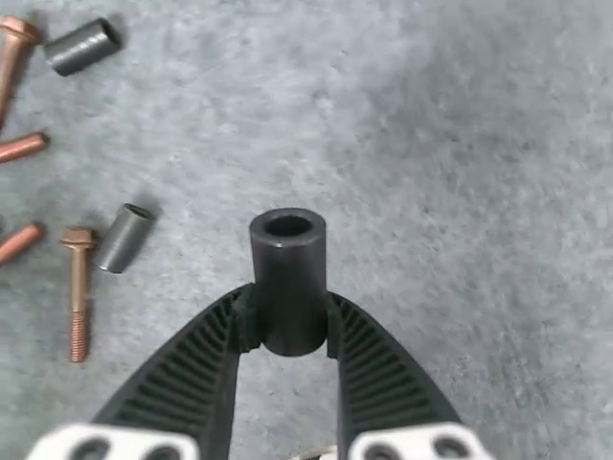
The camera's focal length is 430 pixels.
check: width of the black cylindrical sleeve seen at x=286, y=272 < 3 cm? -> yep
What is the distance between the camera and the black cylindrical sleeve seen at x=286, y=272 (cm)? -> 10.8
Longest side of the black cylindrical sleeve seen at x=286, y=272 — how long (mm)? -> 41
